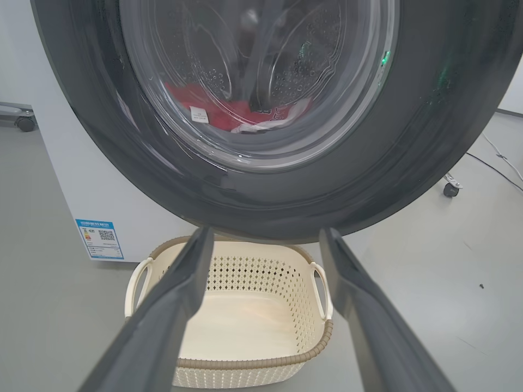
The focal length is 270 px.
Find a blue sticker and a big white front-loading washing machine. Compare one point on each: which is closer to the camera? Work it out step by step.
Blue sticker: at (98, 232), depth ≈ 43.7 cm
Big white front-loading washing machine: at (260, 118), depth ≈ 38.6 cm
Comparison: 38.6 < 43.7
Closer to the camera: big white front-loading washing machine
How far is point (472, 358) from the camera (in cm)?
48.5
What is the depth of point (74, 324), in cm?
40.9
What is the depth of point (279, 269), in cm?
46.9
